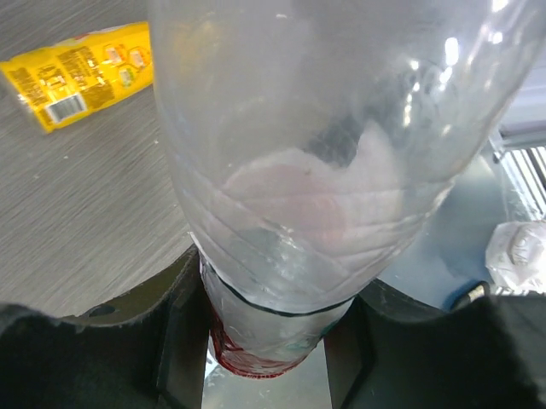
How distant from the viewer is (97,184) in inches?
14.46

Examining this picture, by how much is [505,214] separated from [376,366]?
2.575 ft

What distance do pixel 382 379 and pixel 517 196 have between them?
2.709ft

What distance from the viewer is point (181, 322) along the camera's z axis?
0.089 m

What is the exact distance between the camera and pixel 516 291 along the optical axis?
0.642 metres

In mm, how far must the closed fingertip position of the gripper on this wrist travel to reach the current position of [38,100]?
267

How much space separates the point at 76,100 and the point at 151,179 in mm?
115

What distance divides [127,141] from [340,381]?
0.363 meters

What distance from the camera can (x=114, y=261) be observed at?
1.232 feet

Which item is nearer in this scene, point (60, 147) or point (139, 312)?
point (139, 312)

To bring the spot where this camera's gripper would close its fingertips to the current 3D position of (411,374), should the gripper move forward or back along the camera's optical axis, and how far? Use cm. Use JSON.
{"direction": "back", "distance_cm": 9.4}

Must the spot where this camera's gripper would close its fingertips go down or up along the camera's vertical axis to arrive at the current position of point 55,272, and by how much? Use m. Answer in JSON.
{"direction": "down", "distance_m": 0.051}

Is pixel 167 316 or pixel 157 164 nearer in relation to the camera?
pixel 167 316

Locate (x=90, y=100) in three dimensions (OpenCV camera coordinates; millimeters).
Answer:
(-175, -101, 318)

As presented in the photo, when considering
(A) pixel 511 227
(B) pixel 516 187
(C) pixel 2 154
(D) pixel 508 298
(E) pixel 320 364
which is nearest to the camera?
(D) pixel 508 298

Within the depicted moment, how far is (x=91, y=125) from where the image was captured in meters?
0.365

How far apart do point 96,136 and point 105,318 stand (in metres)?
0.356

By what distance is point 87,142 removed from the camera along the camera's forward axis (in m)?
0.363

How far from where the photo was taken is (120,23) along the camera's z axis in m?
0.377

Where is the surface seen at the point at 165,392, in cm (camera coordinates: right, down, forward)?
(-2.5, 4.3, 7.6)

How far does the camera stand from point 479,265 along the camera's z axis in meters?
0.660

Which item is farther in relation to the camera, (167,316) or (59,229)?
(59,229)

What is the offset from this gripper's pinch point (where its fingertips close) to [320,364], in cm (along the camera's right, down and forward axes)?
(7.2, 21.6, 34.4)

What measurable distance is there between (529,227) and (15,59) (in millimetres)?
788

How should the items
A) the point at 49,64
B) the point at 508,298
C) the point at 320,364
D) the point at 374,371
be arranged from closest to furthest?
the point at 508,298 → the point at 374,371 → the point at 49,64 → the point at 320,364

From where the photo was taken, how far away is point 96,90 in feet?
1.035

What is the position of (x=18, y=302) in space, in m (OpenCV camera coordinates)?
(-0.259, 0.098, 0.336)
